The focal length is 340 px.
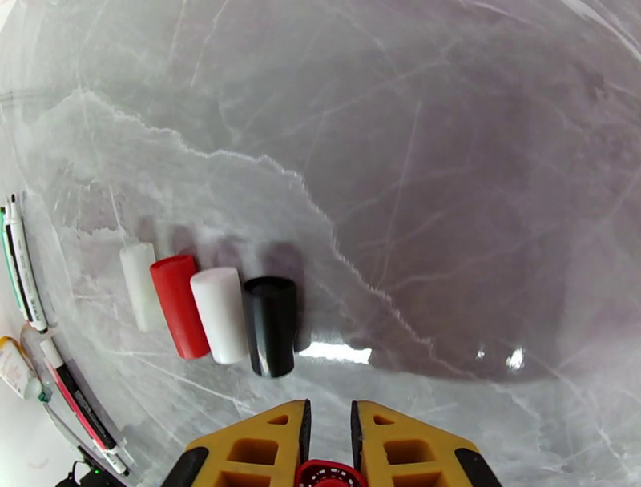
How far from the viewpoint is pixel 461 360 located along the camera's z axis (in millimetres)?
93

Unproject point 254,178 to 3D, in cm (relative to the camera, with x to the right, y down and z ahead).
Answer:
(-2.3, -2.1, 10.1)

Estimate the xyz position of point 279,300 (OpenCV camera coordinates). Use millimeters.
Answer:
(-14, 16, 97)

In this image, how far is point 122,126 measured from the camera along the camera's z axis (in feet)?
0.385

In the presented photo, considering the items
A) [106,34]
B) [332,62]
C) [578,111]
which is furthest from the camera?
[106,34]

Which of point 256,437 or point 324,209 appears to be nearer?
point 256,437

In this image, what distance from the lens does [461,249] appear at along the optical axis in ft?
0.278

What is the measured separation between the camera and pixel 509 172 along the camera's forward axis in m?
0.074

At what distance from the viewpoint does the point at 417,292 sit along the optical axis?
3.64 inches

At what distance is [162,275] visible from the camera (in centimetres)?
10.9

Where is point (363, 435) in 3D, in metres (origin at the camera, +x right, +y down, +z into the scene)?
(0.008, 0.044, 0.069)

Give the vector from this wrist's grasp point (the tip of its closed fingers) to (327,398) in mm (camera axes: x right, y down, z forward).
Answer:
(-3, 8, 27)

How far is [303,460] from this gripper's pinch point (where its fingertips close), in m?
0.026

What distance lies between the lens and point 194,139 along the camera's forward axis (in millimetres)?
105

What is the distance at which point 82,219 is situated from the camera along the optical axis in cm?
14.9

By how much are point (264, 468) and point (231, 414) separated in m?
0.101

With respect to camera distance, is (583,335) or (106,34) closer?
(583,335)

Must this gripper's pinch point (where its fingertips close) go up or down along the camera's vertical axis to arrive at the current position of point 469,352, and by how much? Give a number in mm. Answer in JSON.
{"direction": "up", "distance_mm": 17}

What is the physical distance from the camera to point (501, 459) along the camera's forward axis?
98 mm

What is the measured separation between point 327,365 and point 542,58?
11.6cm

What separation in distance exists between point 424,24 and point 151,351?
18.4 centimetres

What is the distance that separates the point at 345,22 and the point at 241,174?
0.056 m

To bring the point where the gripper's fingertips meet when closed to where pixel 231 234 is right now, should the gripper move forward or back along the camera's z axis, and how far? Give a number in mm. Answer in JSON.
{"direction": "forward", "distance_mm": 20}

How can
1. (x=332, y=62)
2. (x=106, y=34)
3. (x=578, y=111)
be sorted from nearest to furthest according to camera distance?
(x=578, y=111), (x=332, y=62), (x=106, y=34)

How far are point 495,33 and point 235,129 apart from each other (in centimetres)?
8.1

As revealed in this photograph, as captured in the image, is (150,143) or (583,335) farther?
(150,143)

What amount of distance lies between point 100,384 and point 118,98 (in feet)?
0.745
